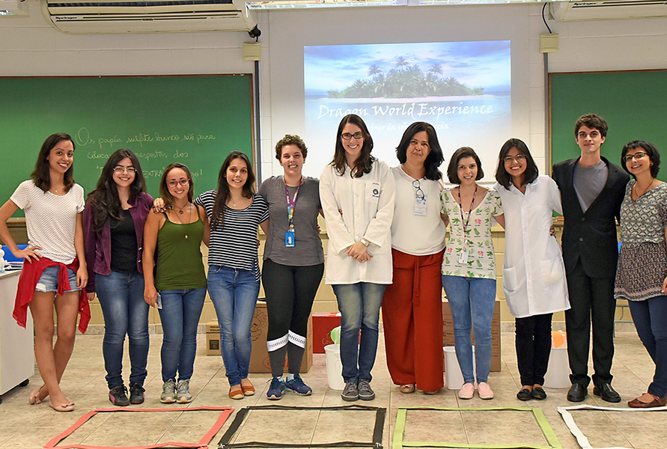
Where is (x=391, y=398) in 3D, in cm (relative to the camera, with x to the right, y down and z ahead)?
(34, 103, 370)

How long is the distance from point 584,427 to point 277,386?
1703 millimetres

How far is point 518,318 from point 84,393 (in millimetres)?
2699

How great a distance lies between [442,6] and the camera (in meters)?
5.76

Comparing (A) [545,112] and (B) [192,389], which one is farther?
(A) [545,112]

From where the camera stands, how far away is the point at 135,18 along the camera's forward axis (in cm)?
543

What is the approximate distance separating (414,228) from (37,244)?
2.16 meters

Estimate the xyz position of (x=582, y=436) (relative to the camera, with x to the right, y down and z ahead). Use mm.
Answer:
(1189, 1015, 2984)

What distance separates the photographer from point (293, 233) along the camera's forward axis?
12.0 ft

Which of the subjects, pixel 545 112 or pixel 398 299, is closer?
pixel 398 299

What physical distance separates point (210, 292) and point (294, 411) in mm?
839

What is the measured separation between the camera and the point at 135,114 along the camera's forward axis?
5.92 meters

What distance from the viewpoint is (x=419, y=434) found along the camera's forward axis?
10.1 feet

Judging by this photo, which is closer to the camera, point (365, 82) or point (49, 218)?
point (49, 218)

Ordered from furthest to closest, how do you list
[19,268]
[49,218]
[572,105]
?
1. [572,105]
2. [19,268]
3. [49,218]

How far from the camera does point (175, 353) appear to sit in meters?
3.71

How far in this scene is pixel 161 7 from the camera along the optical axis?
5.34 m

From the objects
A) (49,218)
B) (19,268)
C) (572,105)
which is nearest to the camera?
(49,218)

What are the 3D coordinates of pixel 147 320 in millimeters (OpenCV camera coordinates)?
(-1110, 573, 3754)

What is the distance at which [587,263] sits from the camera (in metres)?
3.48

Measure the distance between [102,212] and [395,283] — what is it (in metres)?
1.72

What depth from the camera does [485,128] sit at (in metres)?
5.75

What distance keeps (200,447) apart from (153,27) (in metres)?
3.92
